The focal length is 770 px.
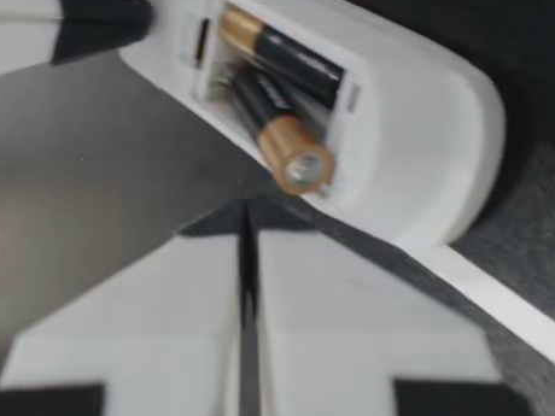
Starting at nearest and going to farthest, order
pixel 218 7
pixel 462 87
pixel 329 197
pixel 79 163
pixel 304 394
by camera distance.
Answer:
pixel 304 394, pixel 462 87, pixel 329 197, pixel 218 7, pixel 79 163

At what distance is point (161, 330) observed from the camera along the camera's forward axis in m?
0.069

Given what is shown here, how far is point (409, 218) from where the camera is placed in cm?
18.0

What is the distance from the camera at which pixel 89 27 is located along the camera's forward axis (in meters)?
0.216

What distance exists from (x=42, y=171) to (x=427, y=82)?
253mm

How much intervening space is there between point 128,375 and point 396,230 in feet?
0.416

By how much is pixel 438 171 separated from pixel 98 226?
202 mm

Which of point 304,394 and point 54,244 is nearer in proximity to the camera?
point 304,394

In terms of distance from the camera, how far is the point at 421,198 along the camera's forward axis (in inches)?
6.90

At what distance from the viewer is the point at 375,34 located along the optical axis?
0.593 ft

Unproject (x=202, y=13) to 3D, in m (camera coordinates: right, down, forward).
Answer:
(-0.021, -0.054, 0.214)

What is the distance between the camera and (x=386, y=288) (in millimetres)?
80

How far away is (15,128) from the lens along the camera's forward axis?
392mm

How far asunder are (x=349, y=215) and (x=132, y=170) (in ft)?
0.474

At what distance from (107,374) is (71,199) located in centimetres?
30.1

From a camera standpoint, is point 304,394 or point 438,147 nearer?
point 304,394

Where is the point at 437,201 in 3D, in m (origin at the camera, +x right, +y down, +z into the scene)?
(0.036, -0.001, 0.174)

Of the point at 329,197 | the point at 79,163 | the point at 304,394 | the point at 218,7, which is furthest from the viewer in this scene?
the point at 79,163

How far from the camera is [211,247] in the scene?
0.308 ft

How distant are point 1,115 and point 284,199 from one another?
226 mm

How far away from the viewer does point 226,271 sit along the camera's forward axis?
86 mm

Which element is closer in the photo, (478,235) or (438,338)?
(438,338)

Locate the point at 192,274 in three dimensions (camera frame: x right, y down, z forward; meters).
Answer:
(-0.009, 0.007, 0.085)
